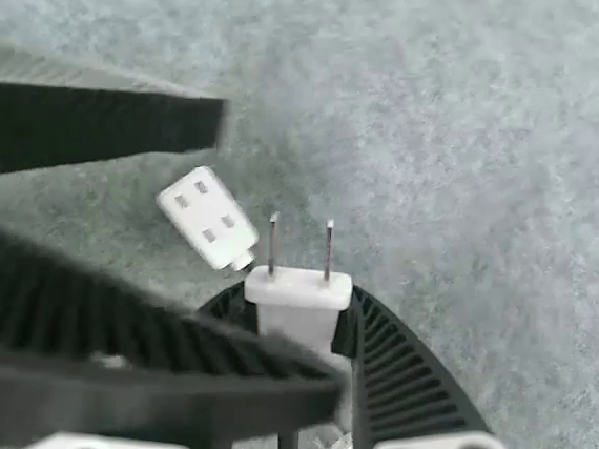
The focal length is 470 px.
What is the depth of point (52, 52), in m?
0.25
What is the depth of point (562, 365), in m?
0.32
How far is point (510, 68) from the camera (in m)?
0.30
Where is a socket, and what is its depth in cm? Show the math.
Location: (207, 221)
Edges: (178, 179), (245, 265)
Apparent size = √((245 - 178)² + (265 - 179)²) = 109 px
Physical size ≈ 6.0 cm
Depth = focal length × physical size / apparent size = 470 × 6.0 / 109 = 25.9 cm
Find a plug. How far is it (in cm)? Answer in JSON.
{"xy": [297, 288], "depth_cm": 12.8}
